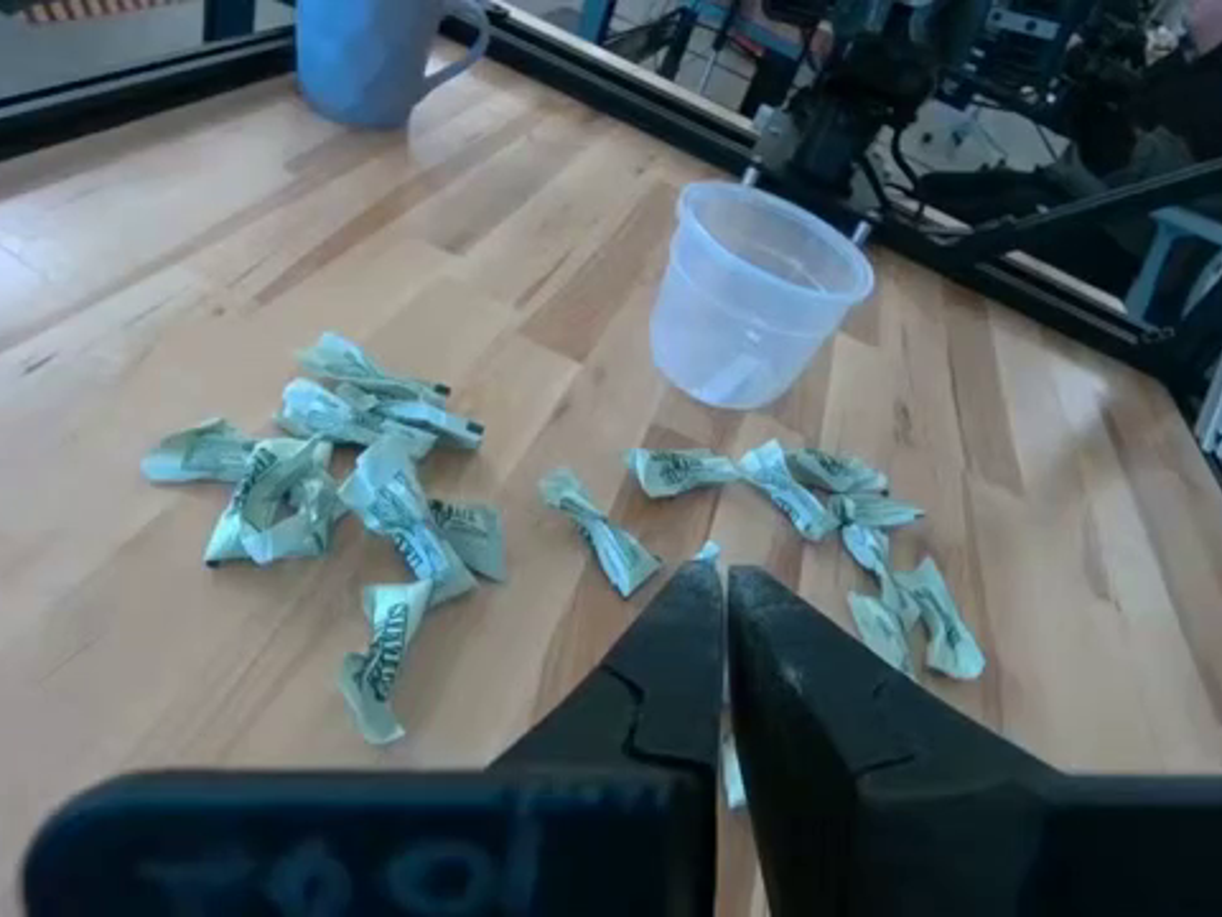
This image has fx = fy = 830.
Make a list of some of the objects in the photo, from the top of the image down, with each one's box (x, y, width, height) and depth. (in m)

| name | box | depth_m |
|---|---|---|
| blue mug | [295, 0, 194, 130] | 0.497 |
| clear plastic cup | [652, 183, 221, 227] | 0.378 |

